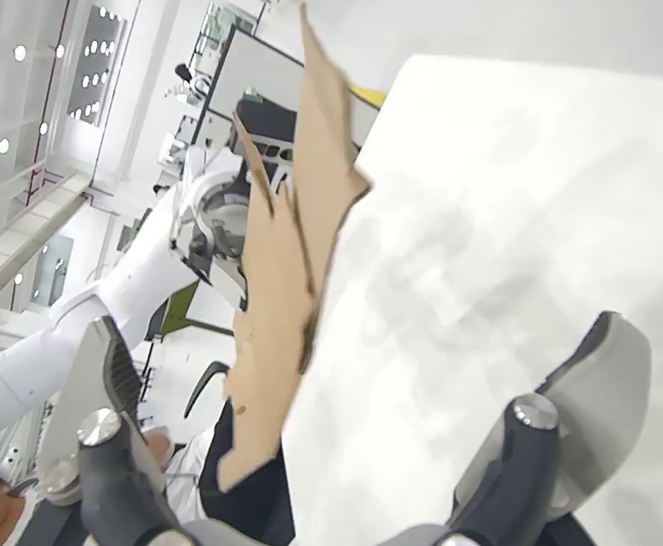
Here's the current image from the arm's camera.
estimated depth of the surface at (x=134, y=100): 542.8 cm
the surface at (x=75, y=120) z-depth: 550.1 cm
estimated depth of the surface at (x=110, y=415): 8.0 cm
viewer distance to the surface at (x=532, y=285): 29.0 cm
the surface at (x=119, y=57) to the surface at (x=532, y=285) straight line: 664.8 cm
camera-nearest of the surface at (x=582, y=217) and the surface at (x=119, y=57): the surface at (x=582, y=217)
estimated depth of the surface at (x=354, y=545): 38.9 cm
